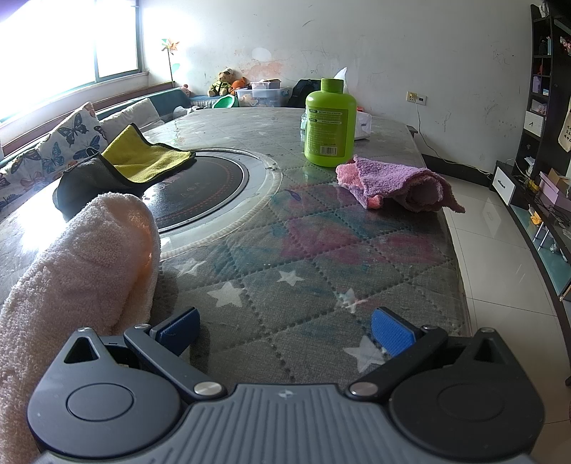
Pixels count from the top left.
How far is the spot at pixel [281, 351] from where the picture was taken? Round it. Approx. 14 cm.
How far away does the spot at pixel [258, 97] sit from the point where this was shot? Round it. Approx. 203 cm.
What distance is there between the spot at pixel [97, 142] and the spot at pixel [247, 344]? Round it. Approx. 204 cm.
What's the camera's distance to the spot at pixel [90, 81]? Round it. Approx. 190 cm.
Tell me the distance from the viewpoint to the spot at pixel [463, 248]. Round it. Approx. 128 cm.
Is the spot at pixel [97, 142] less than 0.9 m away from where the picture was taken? No.
